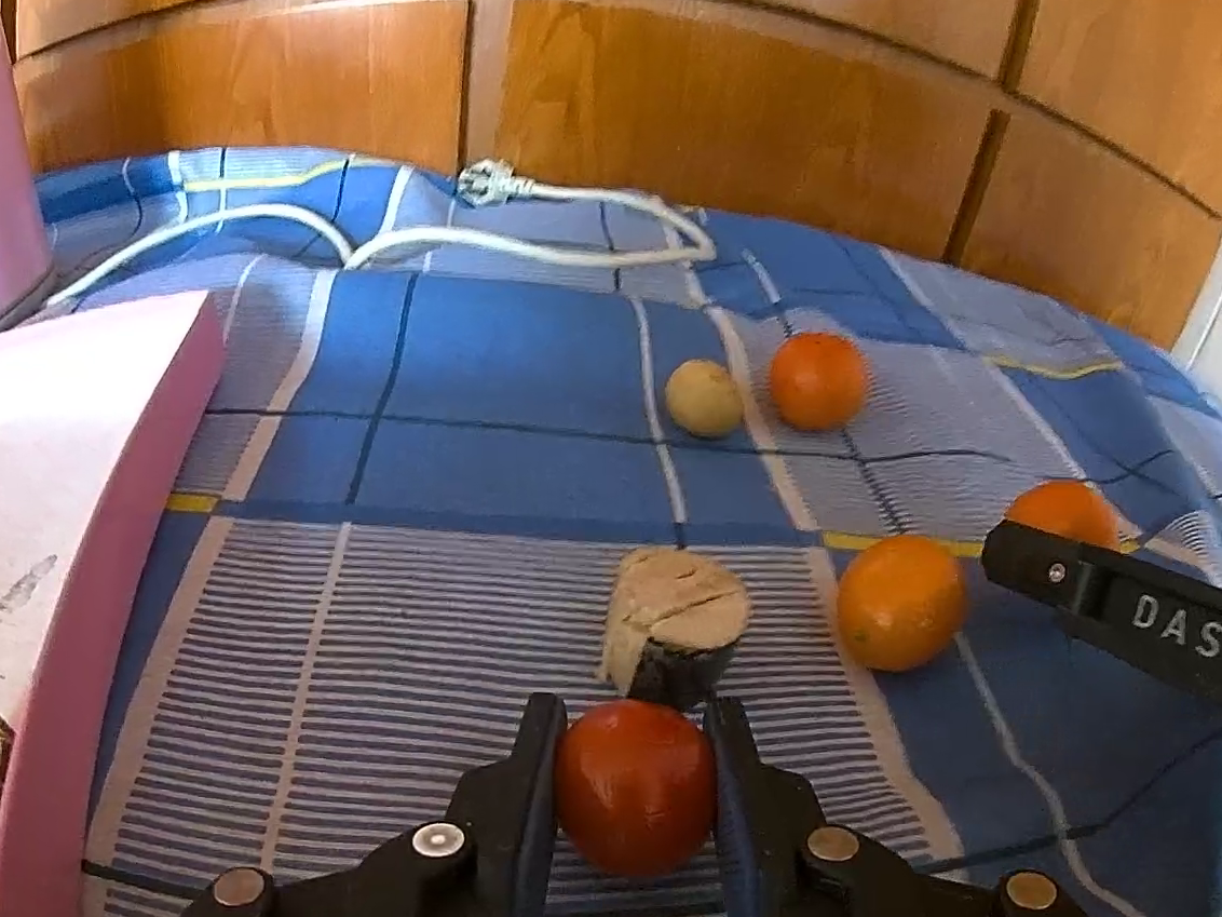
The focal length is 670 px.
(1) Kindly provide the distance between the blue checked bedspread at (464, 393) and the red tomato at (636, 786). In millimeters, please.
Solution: I'd say 167 millimeters.
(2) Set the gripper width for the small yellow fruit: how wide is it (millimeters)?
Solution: Around 26 millimeters across.
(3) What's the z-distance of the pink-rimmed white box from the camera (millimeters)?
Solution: That's 130 millimeters.
